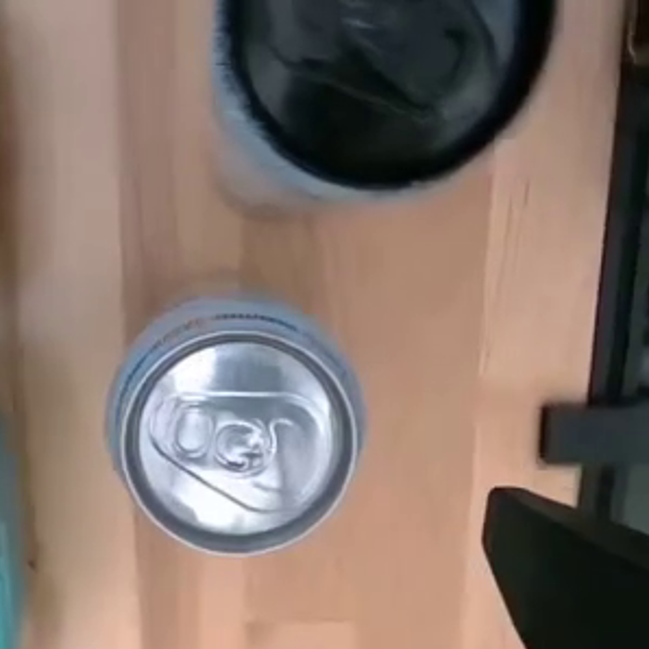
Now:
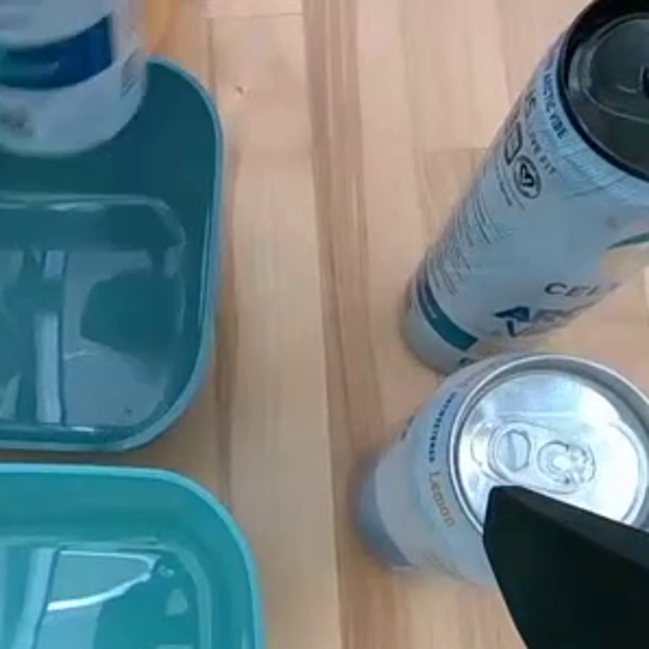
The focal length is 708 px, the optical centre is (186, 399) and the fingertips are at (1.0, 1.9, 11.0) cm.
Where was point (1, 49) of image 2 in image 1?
out of view
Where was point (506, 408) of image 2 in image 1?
[189, 384]
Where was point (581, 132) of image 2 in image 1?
[252, 100]
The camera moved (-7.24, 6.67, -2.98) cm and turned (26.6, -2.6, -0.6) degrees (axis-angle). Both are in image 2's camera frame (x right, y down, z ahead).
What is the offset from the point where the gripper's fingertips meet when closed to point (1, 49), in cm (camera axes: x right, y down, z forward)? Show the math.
Match in image 1: out of view, so can't triangulate
Depth by eye: about 17.2 cm
Right of the camera = (x - centre x) * depth / focal length = (1 - 186) * 17.2 / 708 = -4.5 cm
Down from the camera = (y - centre y) * depth / focal length = (49 - 399) * 17.2 / 708 = -8.5 cm
Offset = (right, down, depth) - fingertips = (-4.5, -8.5, 17.2) - (1.0, 1.9, 11.0) = (-5.5, -10.4, 6.2) cm
Is that point where the fingertips would close? no
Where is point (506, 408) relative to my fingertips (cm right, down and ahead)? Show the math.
Match in image 1: (189, 384)
Lens distortion: small
Corrected for the turn = (189, 384) rotated by (-26.6, 2.6, 0.6) degrees = (222, 735)
Parallax in y = 735 - 408 = 327 px
Pixels from centre = 735 - 399 = 336 px
Depth = (focal length * move down - pixels from centre * move ahead) / parallax = (708 * 6.67 - 336 * (-2.98)) / 327 = (4722.36 - (-1001.28)) / 327 = 5723.64 / 327 = 17.5 cm
Right of the camera = (x - centre x) * depth / focal length = (506 - 186) * 17.5 / 708 = 7.9 cm
Down from the camera = (y - centre y) * depth / focal length = (408 - 399) * 17.5 / 708 = 0.2 cm
Offset = (right, down, depth) - fingertips = (7.9, 0.2, 17.5) - (1.0, 1.9, 11.0) = (6.9, -1.7, 6.5) cm
Is that point where the fingertips would close? no
